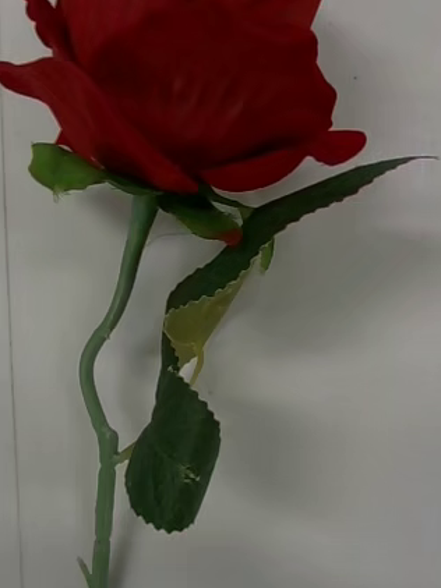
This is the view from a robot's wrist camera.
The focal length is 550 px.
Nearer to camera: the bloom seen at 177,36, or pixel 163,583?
The bloom seen at 177,36

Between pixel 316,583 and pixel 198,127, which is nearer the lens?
Pixel 198,127

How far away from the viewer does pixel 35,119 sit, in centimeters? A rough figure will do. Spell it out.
Eighteen centimetres

